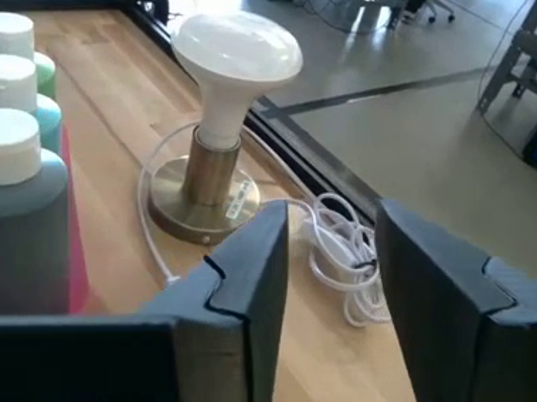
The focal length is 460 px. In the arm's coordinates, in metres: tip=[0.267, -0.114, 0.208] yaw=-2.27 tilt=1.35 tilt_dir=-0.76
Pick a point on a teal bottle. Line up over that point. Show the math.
Teal bottle: at (7, 227)
Where the gripper would land: below the picture
Error right in the picture ≈ -0.113 m
Error up in the picture ≈ 0.059 m
Picture right, in the arm's axes = (cos(yaw), sin(yaw)) = (cos(-2.27), sin(-2.27)) = (-0.644, -0.765)
Picture up, in the arm's axes = (-sin(yaw), cos(yaw)) = (0.765, -0.644)
Move = error right × picture right + error up × picture up = -0.113 × (-0.644, -0.765) + 0.059 × (0.765, -0.644) = (0.118, 0.048) m
New position = tip + move = (0.267, -0.114) + (0.118, 0.048) = (0.385, -0.066) m
Distance to move = √(0.118² + 0.048²) = 0.127 m
Lined up before moving (within 0.02 m)? 0.127 ≥ 0.02, so no
